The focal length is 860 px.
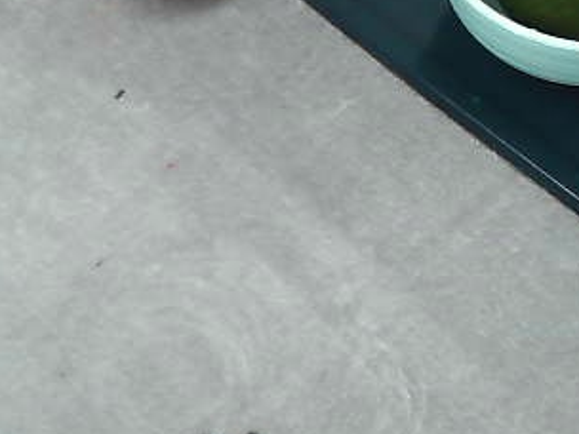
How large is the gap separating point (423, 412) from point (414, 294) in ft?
0.140

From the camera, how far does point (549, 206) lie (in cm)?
32.1

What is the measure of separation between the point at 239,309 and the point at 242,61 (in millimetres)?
109

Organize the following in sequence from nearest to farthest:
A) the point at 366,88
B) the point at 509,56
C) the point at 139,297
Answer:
the point at 509,56
the point at 139,297
the point at 366,88

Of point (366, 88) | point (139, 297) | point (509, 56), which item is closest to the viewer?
point (509, 56)

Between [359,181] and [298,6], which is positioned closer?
[359,181]

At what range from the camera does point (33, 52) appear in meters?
0.380

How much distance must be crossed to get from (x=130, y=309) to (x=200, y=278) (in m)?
0.030

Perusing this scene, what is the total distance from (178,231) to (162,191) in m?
0.019

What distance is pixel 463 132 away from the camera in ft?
1.107

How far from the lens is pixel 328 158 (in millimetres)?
340

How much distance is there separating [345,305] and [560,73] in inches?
4.23

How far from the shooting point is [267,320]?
316 millimetres

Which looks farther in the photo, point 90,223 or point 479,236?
point 90,223

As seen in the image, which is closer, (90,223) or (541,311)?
(541,311)

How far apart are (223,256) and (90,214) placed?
0.195 ft

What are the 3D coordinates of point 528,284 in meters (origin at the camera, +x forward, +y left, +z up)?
(0.311, -0.084, -0.024)

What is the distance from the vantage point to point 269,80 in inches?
14.10

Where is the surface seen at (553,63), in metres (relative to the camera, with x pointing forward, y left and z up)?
(0.292, -0.086, 0.050)

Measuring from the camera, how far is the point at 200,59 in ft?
1.202

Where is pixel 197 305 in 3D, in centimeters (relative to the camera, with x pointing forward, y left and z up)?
(32.2, 3.5, -3.4)

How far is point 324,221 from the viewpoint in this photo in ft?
1.081

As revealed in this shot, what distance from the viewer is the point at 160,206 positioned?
0.341 m
